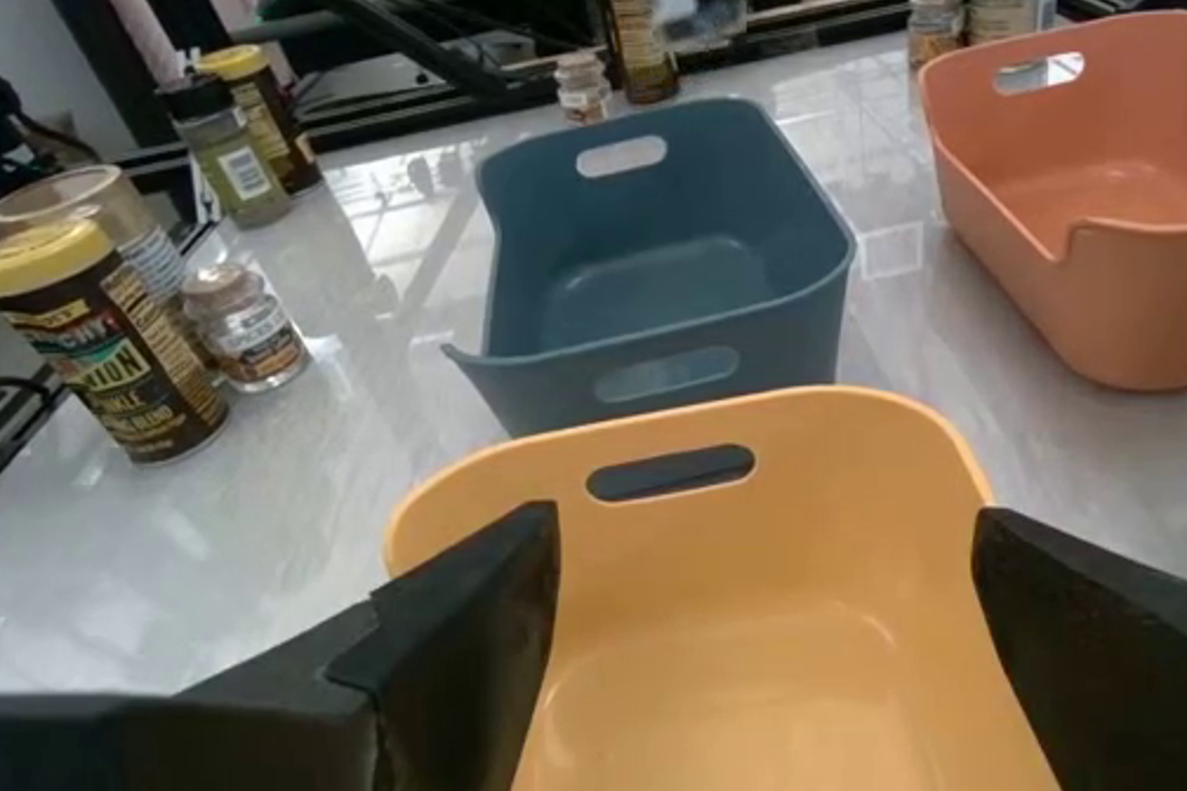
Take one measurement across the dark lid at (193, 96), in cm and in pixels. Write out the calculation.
True span ≈ 4.2 cm
Edges: (168, 106), (225, 85)
Span in the image = √((225 - 168)² + (106 - 85)²) = 61 px
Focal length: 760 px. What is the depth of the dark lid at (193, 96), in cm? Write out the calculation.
Distance = focal length · true span / span in the image = 760 · 4.2 / 61 = 52.3 cm
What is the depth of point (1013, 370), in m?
0.318
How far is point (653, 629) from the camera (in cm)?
23.9
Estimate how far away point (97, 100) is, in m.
3.291
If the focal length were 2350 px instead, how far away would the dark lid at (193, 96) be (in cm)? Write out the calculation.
Distance = focal length · true span / span in the image = 2350 · 4.2 / 61 = 161.8 cm
